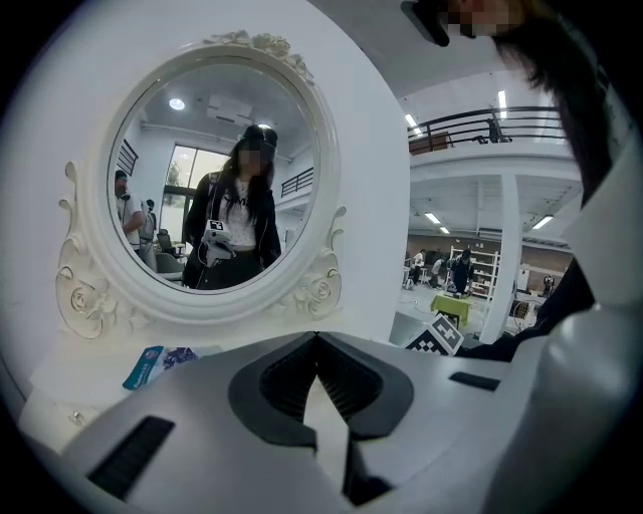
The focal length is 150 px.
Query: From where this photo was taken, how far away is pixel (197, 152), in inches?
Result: 8.1 in.
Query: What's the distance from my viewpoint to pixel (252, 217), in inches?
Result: 11.7 in.
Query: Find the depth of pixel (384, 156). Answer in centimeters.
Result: 54.2 cm.
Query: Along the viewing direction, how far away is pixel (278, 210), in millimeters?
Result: 327 mm.
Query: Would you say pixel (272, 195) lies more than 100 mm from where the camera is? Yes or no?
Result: Yes.
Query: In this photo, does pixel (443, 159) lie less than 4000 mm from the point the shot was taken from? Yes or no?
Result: Yes.
